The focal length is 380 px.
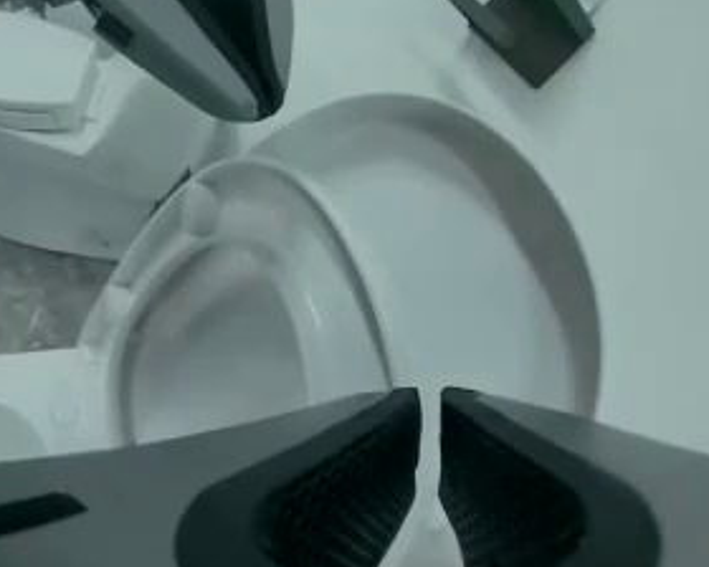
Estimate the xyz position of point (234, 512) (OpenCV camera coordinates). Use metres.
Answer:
(-0.019, 0.035, 0.057)

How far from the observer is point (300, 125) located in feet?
0.940

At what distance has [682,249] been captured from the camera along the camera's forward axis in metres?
0.267

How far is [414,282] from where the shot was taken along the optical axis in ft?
0.861

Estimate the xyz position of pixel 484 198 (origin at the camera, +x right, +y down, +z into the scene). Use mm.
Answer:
(84, -53, 231)

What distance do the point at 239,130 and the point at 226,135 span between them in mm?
40

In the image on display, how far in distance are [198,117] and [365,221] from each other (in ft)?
2.135

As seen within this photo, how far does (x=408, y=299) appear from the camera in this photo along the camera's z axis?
0.264m

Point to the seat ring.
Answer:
[353, 279]

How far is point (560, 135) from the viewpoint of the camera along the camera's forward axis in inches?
13.99

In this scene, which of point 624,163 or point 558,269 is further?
point 624,163

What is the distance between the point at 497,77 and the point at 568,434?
470 mm

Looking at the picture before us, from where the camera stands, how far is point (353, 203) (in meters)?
0.298

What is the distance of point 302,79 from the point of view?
0.785 metres

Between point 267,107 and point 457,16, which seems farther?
point 457,16

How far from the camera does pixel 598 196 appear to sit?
327 millimetres

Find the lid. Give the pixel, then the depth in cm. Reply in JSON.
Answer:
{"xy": [497, 239], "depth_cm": 22.5}

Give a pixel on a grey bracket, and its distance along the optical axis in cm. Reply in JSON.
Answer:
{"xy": [522, 11], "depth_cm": 36.0}

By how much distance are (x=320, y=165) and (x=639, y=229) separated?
0.304 meters
